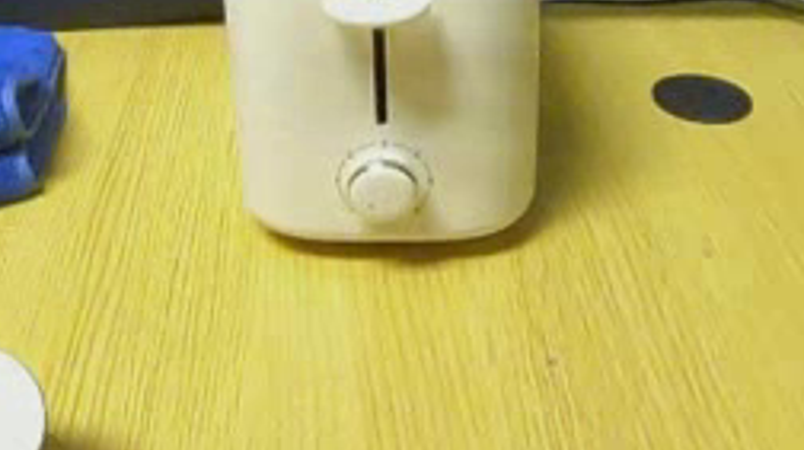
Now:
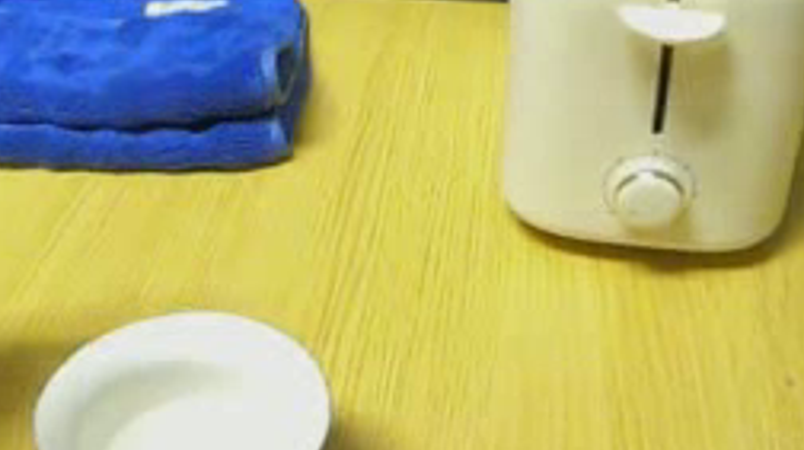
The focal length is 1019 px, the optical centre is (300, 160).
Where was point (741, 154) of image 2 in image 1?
[474, 136]
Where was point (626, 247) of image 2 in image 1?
[371, 243]
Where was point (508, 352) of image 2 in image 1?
[256, 359]
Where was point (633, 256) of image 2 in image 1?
[379, 252]
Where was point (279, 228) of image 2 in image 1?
[29, 258]
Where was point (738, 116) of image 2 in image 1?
[464, 97]
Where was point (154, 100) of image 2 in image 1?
out of view
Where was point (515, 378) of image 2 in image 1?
[263, 383]
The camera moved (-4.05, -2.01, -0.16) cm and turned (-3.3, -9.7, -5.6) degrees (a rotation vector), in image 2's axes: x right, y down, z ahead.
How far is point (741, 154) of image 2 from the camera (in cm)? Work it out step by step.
Same point in image 1: (474, 136)
Lens distortion: too large to triangulate
Depth by eye ≈ 38.2 cm
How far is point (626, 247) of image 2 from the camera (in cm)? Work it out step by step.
Same point in image 1: (371, 243)
Lens distortion: too large to triangulate
Depth by eye ≈ 43.6 cm
